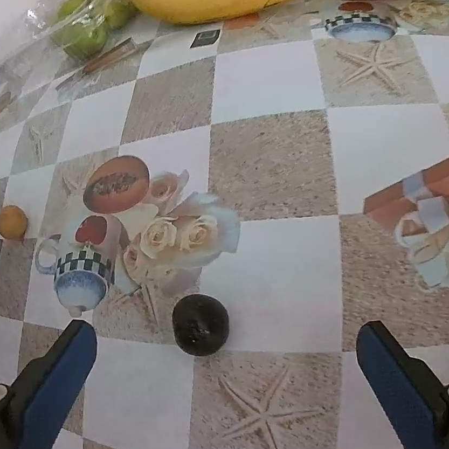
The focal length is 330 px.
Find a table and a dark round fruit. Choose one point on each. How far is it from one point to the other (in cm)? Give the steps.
Table: pixel (274, 163), depth ≈ 16.5 cm
Dark round fruit: pixel (200, 325), depth ≈ 12.9 cm
Offset in the image plane ≈ 8.1 cm
Depth offset = 16.5 − 12.9 = 3.6 cm
Distance = √(offset in the image plane² + depth offset²) = √(8.1² + 3.6²) = 8.9 cm
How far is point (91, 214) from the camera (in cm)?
20.0
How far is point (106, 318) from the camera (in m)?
0.170
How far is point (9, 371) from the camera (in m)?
0.182
